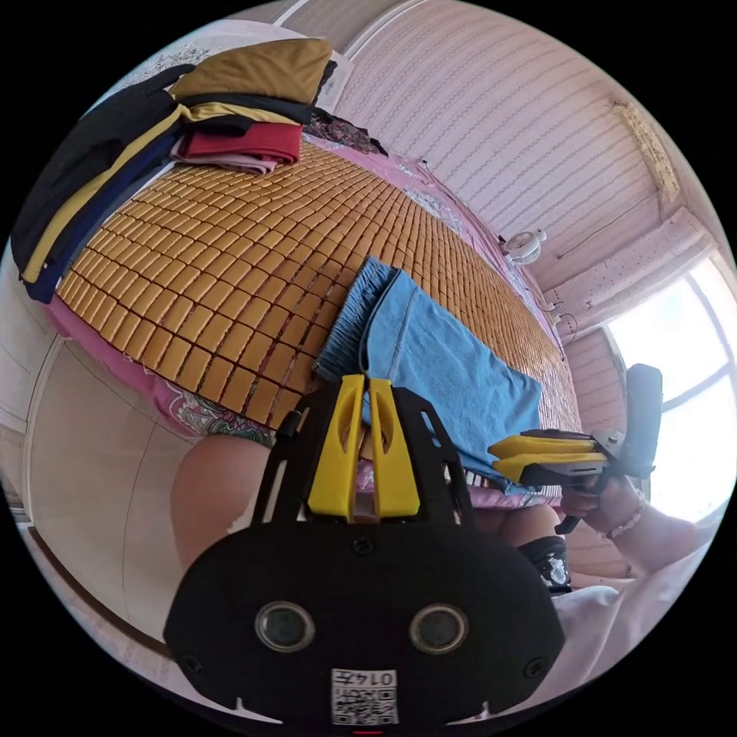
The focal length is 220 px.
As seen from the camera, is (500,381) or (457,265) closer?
(500,381)

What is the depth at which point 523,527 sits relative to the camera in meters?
0.436

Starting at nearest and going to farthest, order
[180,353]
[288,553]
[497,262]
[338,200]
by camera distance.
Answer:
1. [288,553]
2. [180,353]
3. [338,200]
4. [497,262]

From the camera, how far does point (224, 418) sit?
209 millimetres

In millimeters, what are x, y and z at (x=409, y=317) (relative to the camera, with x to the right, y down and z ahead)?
(58, -89, 319)

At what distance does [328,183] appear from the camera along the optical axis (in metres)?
0.457

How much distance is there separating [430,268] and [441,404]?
1.322 feet

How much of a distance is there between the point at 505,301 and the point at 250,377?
0.970 m

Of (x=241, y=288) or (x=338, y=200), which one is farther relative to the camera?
(x=338, y=200)

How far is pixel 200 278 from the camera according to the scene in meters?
0.217

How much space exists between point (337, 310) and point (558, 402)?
1.087 metres

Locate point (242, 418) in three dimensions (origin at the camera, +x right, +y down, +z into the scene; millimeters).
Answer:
(-140, 46, 210)

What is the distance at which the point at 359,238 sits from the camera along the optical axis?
0.415 meters

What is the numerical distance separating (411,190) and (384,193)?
1.220 feet

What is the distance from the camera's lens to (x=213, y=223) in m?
0.247

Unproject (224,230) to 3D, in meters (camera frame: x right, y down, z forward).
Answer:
(-0.237, -0.234, 0.254)

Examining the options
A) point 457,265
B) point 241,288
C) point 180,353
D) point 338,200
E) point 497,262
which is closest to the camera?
point 180,353

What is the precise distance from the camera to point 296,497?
6.1cm

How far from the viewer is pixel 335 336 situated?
0.833 feet

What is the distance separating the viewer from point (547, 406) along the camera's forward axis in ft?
2.220

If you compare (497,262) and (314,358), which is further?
(497,262)

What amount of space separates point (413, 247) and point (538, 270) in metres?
2.448

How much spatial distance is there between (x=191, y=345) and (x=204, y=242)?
17.8 centimetres
